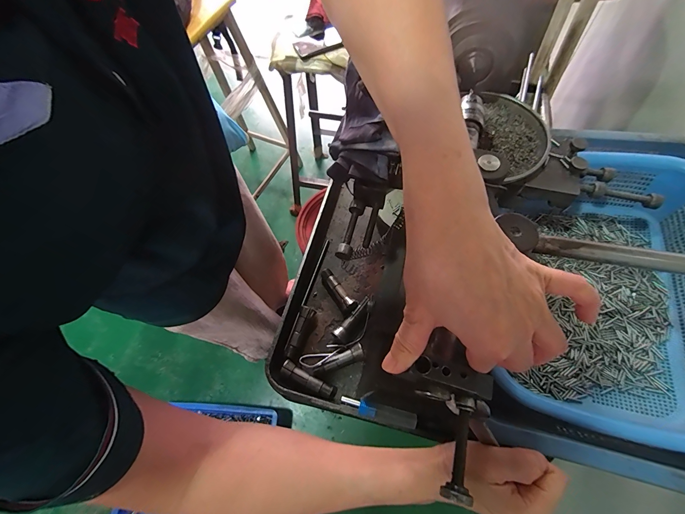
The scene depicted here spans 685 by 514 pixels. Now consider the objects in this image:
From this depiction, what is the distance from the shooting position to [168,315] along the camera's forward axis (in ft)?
1.519

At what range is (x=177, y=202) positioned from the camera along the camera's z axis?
30.2 centimetres

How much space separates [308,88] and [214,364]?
40.02 inches

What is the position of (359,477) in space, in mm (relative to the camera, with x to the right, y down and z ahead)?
(14, 178, 255)

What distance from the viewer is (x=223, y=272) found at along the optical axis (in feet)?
1.560

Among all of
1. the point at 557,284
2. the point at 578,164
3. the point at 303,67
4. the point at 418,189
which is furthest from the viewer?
the point at 303,67

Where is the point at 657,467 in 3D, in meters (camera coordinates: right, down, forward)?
(0.266, 0.177, 0.266)

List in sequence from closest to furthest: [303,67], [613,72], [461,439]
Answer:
[461,439] < [303,67] < [613,72]

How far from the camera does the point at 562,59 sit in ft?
1.890

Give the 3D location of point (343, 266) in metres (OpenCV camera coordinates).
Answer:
(0.002, 0.015, 0.516)

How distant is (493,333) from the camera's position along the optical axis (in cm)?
16.0

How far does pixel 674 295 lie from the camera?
15.17 inches

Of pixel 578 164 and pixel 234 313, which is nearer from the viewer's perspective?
pixel 578 164

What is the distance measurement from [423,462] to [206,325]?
404 millimetres

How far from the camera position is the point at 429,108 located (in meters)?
0.152

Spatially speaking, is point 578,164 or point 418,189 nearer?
point 418,189

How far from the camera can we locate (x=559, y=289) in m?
0.181

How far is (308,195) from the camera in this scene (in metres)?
1.383

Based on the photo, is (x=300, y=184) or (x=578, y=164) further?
(x=300, y=184)

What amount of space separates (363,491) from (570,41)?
2.459 ft

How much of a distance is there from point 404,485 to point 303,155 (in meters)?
1.469

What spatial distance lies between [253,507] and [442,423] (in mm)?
253

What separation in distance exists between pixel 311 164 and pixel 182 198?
1299 millimetres
